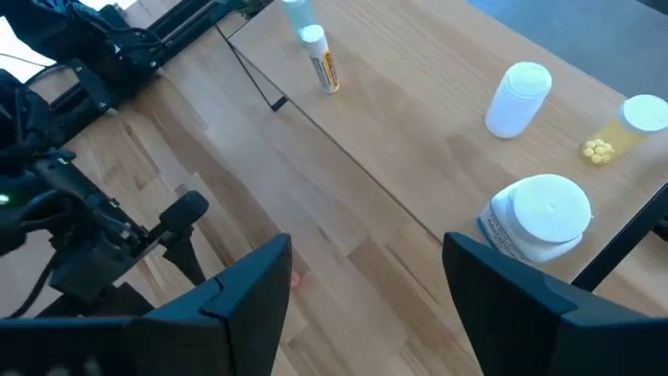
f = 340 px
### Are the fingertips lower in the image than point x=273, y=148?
yes

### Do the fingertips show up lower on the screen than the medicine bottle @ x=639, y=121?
yes

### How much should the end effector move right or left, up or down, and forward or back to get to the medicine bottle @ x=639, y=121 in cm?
right 17.8 / up 2.1 / forward 11.9

